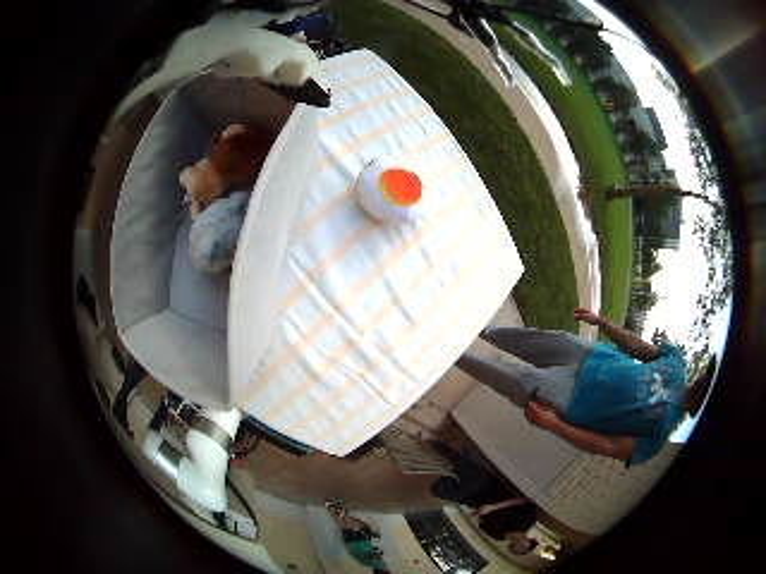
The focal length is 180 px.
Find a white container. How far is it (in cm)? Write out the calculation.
Pixel: (388, 190)
Edges: (357, 191), (420, 191)
Apparent span = 420 − 357 = 63 px
True span ≈ 8.9 cm
Distance = focal length × true span ÷ apparent span = 180 × 8.9 ÷ 63 = 25.4 cm
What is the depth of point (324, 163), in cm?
25.3
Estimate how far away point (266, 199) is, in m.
0.120
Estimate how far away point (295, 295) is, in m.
0.256
